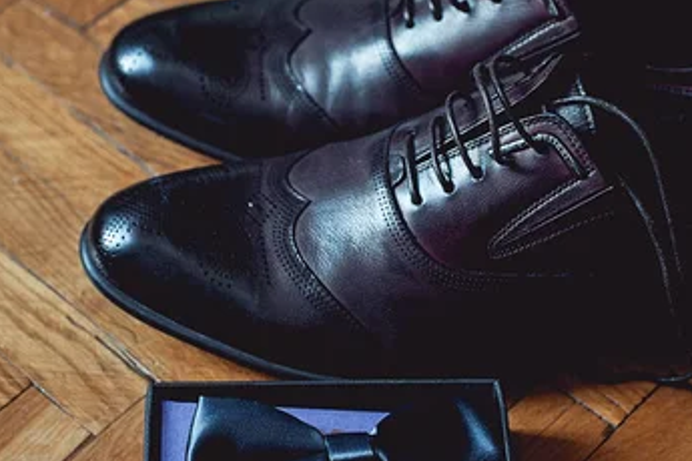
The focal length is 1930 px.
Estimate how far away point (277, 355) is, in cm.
73.0
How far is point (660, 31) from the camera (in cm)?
74.1
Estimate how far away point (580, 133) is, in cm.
67.9
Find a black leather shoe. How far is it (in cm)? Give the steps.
Position in the image: (412, 245)
Endpoints: (87, 269), (668, 225)
Apparent size = sqrt((668 - 87)^2 + (269 - 225)^2) = 583 px
Physical size ≈ 21.5 cm
Depth = focal length * physical size / apparent size = 1930 * 21.5 / 583 = 71.2 cm
